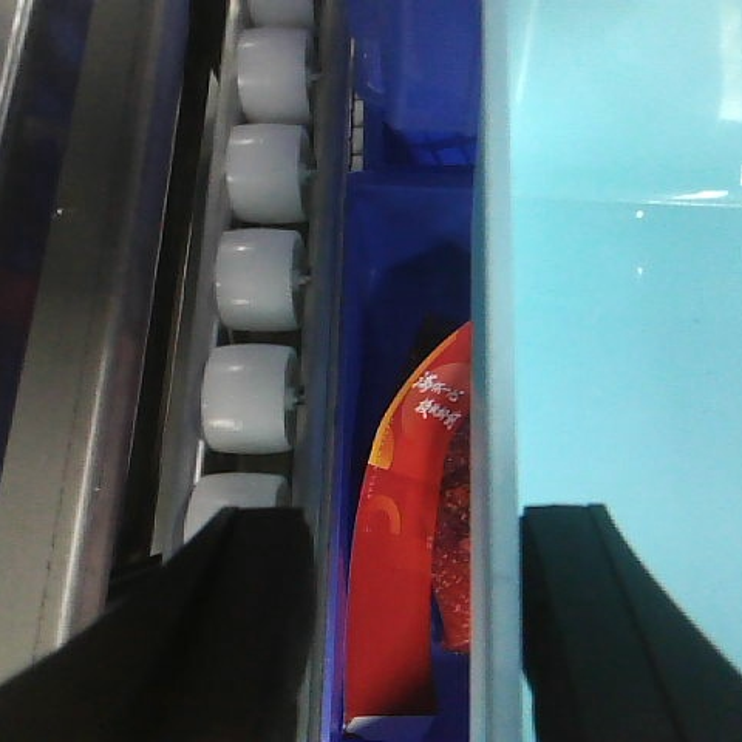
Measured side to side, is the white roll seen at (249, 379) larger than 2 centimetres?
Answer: yes
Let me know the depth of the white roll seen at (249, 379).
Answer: 24.8 centimetres
